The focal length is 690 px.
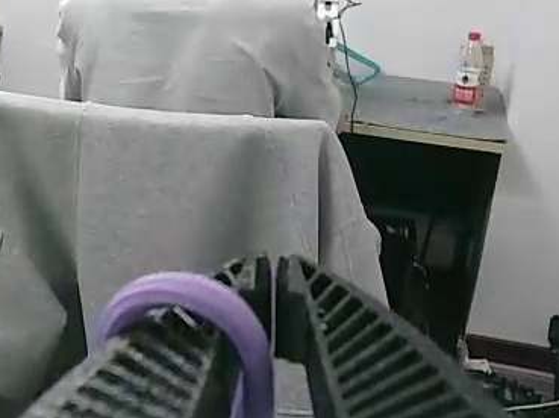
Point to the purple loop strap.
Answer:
[244, 330]

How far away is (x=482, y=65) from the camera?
1760 mm

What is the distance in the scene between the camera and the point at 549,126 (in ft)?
5.54

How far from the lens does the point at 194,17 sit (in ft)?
3.01

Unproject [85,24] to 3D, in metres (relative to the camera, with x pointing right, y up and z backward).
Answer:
(-0.274, 0.261, -0.970)

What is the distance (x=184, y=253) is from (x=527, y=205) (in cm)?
127.9

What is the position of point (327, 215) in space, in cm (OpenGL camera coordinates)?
(5.1, -0.7, -72.7)

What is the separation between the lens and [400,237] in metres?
1.77

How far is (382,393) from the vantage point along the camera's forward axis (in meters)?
0.10

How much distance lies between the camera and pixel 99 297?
76.8cm

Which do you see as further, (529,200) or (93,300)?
(529,200)

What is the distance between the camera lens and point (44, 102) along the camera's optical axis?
71.5 centimetres

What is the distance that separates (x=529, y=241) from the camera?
5.955ft

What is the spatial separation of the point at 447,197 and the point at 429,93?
0.29 m

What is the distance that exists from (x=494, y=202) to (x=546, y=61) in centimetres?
38.6

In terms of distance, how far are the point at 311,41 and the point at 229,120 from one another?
1.023ft

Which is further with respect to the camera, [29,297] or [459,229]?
[459,229]
